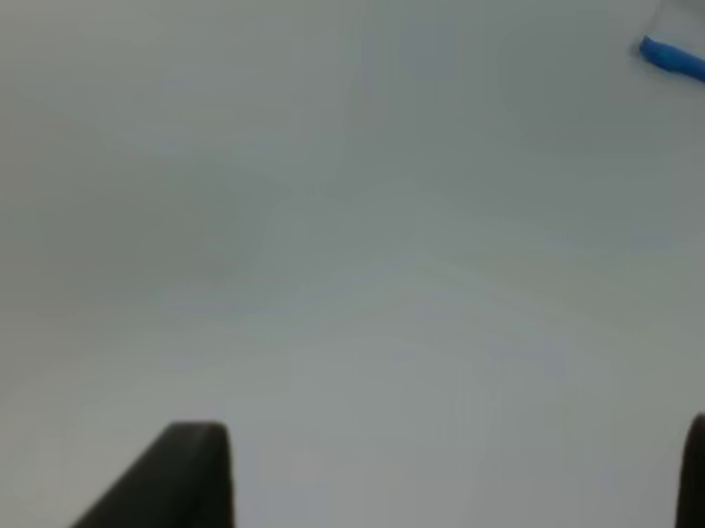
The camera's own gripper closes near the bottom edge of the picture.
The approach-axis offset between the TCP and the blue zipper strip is three hundred fifty-three millimetres.
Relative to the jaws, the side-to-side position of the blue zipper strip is ninety millimetres to the right.
